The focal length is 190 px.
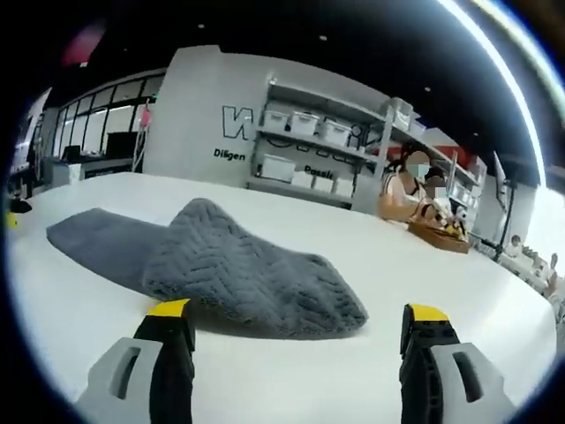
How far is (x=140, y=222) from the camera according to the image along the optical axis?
277 millimetres

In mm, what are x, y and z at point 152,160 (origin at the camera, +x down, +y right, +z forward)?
(-896, -2116, 2112)

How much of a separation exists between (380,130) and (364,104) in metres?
0.49

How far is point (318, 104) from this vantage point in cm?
211.8

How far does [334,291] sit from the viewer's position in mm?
222

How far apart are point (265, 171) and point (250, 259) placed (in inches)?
79.85

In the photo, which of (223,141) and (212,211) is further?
(223,141)

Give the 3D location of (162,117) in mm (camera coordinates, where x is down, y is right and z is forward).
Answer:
(-1516, -1918, 1936)

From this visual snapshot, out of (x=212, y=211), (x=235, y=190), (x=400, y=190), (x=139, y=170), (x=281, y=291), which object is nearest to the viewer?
(x=281, y=291)

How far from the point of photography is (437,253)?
57.6 centimetres

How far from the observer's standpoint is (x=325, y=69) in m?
2.16

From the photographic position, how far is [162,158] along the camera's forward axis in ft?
7.09

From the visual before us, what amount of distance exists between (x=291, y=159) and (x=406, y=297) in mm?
2486

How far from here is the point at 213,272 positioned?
16.3cm

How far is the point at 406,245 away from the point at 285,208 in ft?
1.56

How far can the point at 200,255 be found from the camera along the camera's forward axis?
0.18 meters

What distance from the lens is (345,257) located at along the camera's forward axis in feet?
1.25

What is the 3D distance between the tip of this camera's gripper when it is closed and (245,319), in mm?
68

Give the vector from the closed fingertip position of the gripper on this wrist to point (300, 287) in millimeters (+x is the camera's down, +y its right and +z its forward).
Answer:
(25, -3, 86)

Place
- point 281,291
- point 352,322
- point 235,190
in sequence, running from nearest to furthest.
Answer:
point 352,322 < point 281,291 < point 235,190

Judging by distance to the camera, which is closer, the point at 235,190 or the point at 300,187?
the point at 235,190

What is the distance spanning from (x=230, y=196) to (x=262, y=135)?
2007 mm

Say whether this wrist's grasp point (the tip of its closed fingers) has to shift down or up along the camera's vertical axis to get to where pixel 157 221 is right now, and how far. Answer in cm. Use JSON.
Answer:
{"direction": "up", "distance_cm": 5.3}

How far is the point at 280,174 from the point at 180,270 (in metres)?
2.13

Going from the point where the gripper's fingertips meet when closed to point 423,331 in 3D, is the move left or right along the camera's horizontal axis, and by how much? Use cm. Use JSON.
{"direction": "right", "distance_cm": 5.3}

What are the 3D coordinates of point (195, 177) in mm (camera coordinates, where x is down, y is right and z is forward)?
(-609, -1416, 2402)

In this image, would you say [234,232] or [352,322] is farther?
[234,232]
